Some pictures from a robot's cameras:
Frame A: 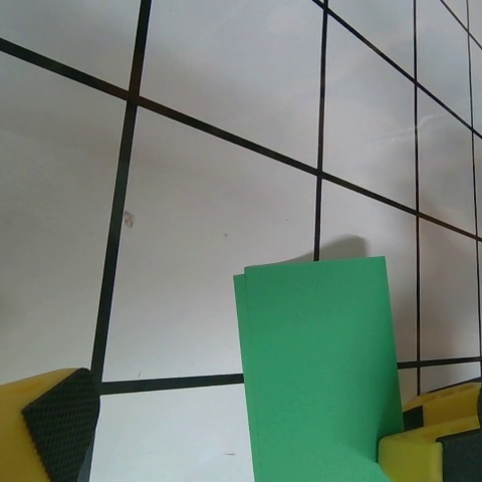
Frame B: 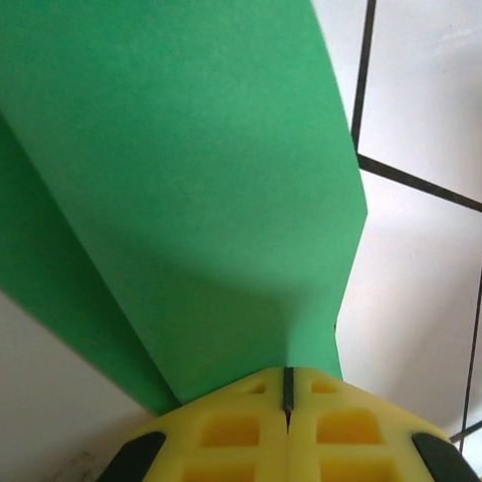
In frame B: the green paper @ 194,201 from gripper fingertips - 2 in
